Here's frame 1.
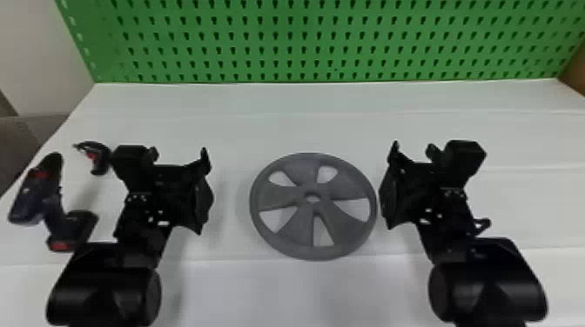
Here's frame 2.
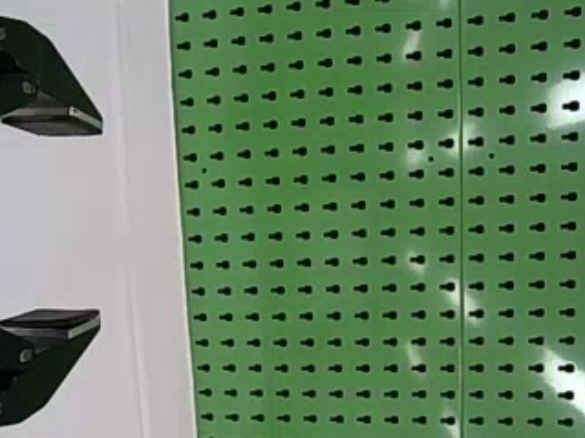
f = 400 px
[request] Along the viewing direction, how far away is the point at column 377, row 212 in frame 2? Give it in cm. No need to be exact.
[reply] Maybe 70 cm.
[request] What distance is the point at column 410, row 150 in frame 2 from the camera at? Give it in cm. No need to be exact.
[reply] 69 cm.
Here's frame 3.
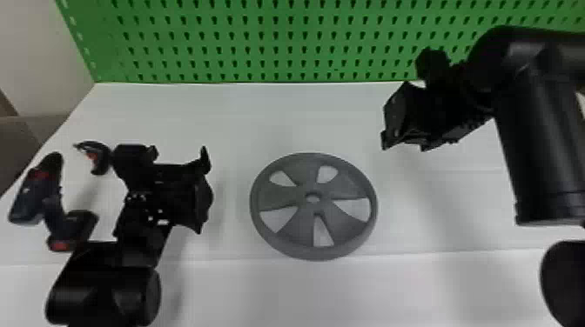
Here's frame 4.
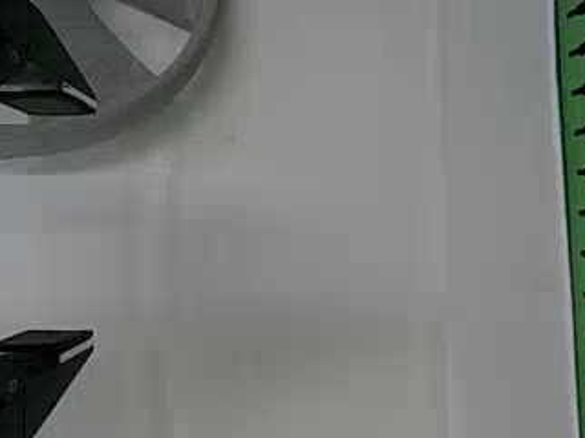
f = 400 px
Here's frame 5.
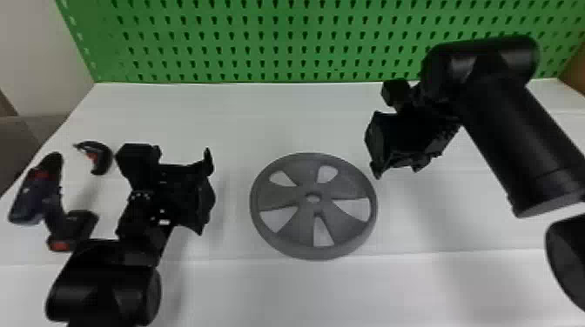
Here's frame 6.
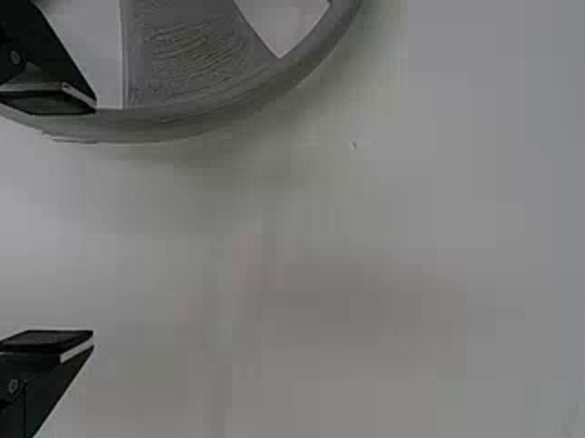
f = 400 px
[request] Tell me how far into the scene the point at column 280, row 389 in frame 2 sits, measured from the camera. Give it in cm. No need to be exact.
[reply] It's roughly 73 cm from the lens.
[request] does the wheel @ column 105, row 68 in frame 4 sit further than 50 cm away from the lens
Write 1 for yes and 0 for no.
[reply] 0
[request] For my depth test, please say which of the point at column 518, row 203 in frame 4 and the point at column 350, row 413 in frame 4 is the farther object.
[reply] I'd go with the point at column 518, row 203 in frame 4.
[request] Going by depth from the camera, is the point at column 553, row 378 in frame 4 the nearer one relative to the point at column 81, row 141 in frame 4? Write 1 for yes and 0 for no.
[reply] 0
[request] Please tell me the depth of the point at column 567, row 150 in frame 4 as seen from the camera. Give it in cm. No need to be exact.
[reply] Roughly 51 cm.
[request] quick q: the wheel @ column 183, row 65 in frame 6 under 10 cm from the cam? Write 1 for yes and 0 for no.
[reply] 0
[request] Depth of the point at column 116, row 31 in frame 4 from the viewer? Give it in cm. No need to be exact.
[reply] I'd estimate 29 cm.
